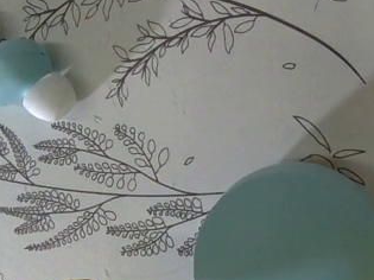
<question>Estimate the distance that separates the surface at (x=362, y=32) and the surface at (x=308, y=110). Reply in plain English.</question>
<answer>Around 2.2 centimeters, point to point.</answer>
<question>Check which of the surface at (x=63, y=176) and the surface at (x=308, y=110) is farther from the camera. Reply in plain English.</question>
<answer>My answer is the surface at (x=63, y=176).</answer>
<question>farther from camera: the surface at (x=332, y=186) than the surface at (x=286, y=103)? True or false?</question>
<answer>False</answer>
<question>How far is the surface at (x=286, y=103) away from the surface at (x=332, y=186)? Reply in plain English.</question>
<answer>Approximately 2.9 centimeters.</answer>
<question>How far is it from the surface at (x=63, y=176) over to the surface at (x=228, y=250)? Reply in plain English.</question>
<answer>5.8 centimeters</answer>
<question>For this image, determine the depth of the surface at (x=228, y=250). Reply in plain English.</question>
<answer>Somewhere near 9.0 centimeters.</answer>
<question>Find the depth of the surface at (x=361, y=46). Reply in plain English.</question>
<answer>I'd say 10.2 centimeters.</answer>
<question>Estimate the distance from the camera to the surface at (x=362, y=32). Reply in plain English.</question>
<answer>Maybe 10.2 centimeters.</answer>
